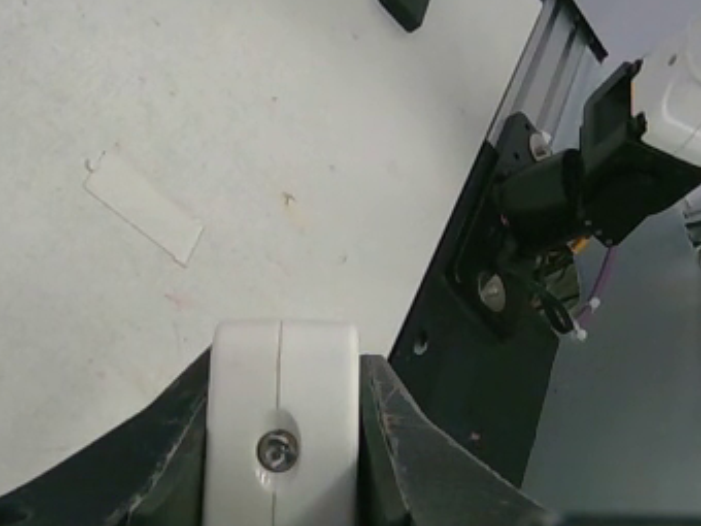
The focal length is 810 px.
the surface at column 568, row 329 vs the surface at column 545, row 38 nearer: surface at column 568, row 329
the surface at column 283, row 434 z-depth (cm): 10
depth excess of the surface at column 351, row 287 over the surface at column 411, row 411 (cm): 36
